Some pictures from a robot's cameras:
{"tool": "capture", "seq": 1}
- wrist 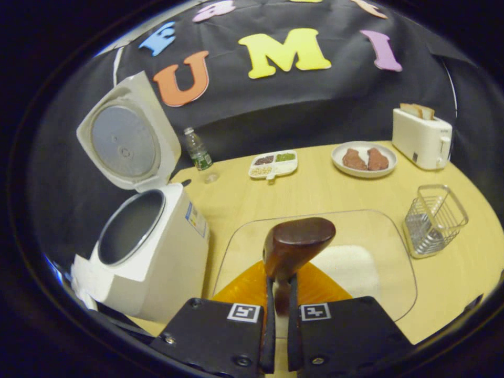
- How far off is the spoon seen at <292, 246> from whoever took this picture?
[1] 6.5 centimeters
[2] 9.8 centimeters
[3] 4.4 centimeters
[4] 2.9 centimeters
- [1]
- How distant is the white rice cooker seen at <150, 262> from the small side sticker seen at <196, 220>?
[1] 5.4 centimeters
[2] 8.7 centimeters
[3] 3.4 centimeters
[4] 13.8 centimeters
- [4]
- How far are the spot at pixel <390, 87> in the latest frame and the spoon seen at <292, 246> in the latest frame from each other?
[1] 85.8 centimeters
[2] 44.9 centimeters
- [1]
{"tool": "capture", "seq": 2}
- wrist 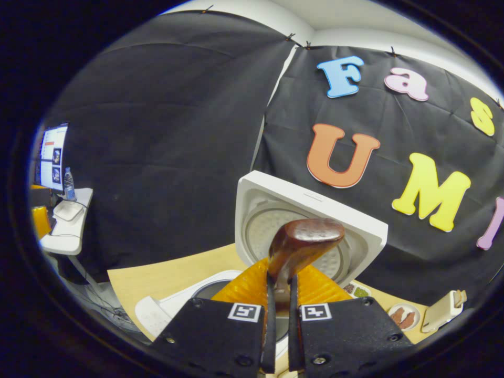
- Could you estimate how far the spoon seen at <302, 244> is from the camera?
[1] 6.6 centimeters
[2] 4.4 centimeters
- [1]
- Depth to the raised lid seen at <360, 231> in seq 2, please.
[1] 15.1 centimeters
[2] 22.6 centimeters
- [1]
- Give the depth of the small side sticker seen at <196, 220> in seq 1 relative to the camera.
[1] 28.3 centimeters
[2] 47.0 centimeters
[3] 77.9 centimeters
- [1]
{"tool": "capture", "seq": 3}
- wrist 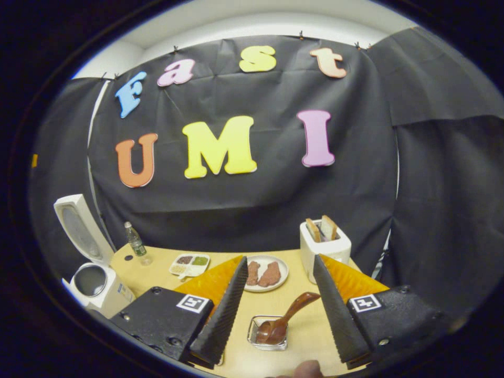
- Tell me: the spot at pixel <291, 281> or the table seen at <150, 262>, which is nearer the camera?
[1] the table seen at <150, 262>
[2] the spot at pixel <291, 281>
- [2]
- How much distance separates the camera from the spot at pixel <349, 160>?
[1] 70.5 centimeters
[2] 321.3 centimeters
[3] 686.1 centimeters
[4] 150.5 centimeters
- [1]
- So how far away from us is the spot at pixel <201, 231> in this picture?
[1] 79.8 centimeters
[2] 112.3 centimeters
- [1]
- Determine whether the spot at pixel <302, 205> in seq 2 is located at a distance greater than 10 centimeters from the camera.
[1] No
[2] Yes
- [2]
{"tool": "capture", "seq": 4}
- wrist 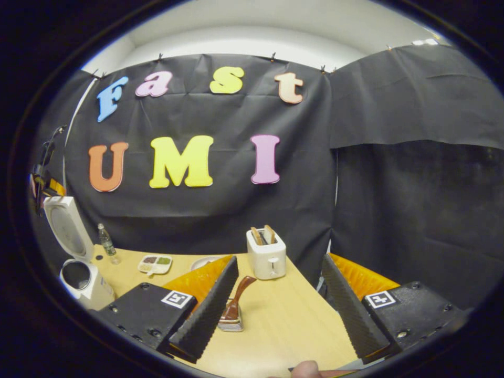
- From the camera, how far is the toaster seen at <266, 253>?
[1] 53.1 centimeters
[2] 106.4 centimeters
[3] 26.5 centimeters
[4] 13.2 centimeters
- [1]
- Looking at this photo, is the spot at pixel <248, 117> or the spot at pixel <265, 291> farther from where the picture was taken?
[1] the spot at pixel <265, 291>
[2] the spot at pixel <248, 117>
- [2]
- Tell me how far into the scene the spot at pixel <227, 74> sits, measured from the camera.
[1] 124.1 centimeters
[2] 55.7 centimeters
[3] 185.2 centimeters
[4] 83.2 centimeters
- [4]
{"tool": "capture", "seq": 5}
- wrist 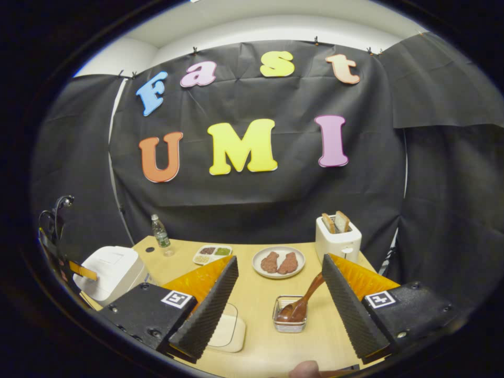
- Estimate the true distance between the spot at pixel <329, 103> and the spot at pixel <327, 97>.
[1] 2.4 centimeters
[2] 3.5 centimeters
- [2]
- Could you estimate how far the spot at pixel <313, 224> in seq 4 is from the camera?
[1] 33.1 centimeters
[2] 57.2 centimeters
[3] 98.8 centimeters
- [3]
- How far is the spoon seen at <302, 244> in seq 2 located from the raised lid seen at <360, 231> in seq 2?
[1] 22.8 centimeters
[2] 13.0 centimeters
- [2]
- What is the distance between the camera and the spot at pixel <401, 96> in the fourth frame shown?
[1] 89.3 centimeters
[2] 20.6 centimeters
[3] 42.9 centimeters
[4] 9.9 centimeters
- [3]
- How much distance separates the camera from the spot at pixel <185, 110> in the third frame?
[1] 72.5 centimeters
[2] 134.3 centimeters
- [1]
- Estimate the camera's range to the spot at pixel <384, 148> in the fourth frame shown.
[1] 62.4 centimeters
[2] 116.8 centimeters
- [1]
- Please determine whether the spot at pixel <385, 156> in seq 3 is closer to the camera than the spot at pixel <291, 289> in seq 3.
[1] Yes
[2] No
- [2]
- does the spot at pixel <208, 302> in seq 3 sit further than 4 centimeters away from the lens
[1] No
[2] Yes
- [2]
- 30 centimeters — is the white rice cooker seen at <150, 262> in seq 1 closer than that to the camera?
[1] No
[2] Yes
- [2]
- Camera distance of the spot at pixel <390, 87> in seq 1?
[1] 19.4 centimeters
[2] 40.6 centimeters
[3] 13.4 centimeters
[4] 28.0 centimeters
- [2]
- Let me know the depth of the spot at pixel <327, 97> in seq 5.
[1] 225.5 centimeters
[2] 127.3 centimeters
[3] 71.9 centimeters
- [3]
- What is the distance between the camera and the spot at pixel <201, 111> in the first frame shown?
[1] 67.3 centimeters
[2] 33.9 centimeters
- [1]
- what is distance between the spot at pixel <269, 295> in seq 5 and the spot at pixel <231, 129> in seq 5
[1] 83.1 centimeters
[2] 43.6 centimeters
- [1]
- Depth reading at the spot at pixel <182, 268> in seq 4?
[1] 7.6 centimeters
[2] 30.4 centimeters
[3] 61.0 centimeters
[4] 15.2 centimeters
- [3]
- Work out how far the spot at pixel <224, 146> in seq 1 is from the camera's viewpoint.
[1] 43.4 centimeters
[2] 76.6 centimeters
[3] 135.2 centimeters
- [2]
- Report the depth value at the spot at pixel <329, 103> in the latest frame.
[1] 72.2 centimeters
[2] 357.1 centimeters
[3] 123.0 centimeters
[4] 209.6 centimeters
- [1]
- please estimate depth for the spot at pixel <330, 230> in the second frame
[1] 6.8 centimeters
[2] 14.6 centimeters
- [1]
